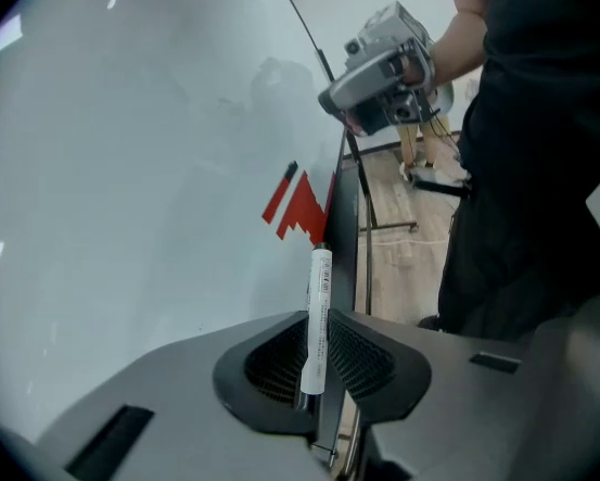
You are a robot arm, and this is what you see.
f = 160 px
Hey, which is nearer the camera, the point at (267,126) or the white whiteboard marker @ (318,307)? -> The white whiteboard marker @ (318,307) is nearer.
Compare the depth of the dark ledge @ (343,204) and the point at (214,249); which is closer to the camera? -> The point at (214,249) is the nearer one.
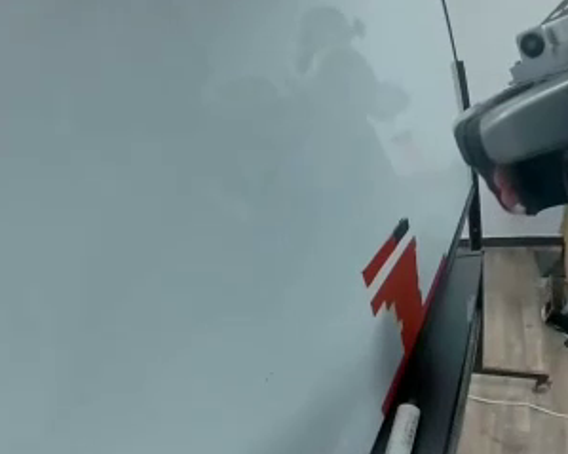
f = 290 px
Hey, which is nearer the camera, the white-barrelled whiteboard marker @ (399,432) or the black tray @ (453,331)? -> The white-barrelled whiteboard marker is nearer.
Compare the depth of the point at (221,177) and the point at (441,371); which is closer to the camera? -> The point at (221,177) is the nearer one.
